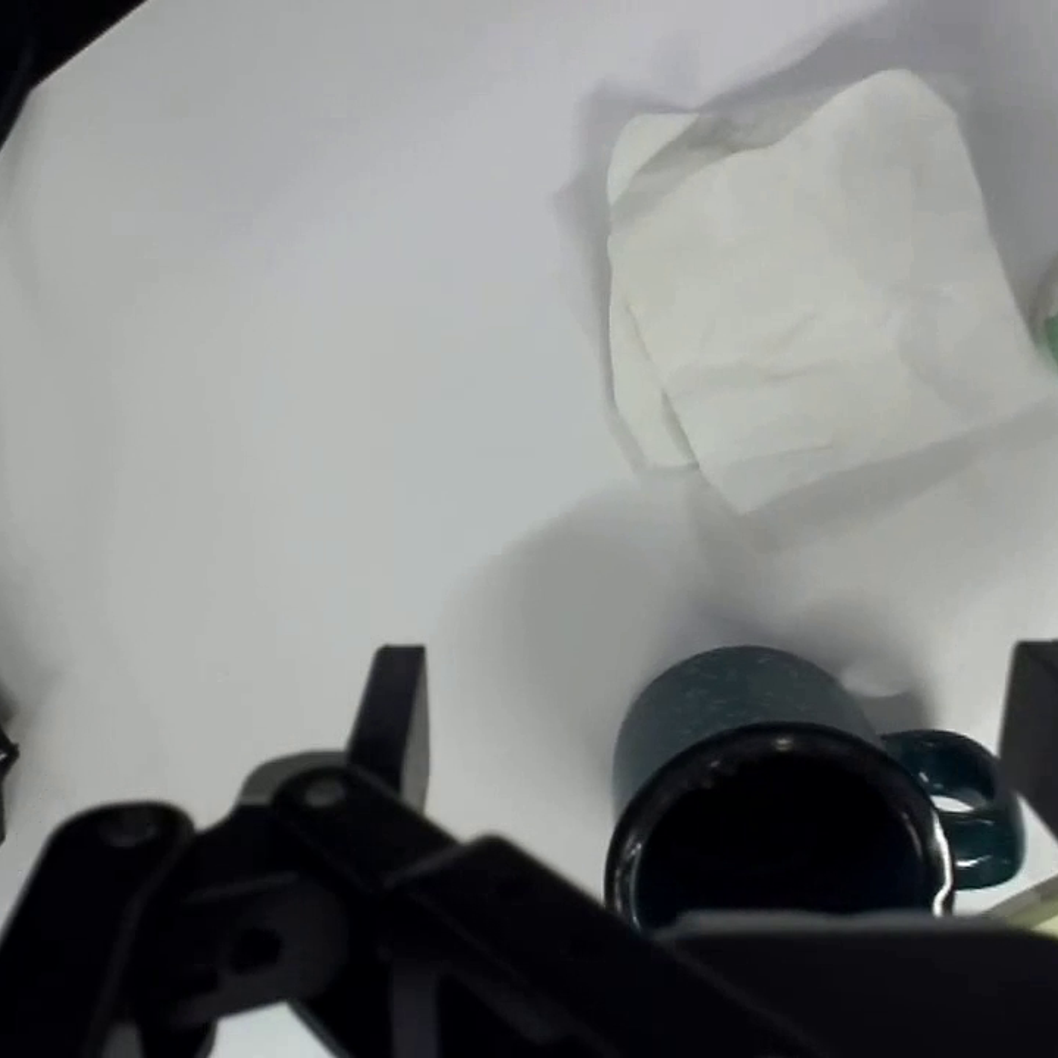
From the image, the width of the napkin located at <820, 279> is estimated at 12.5 cm.
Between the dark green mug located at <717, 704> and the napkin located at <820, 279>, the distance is 14.6 cm.
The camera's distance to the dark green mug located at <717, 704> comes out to 33.8 cm.
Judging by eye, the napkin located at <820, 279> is 36.1 cm from the camera.
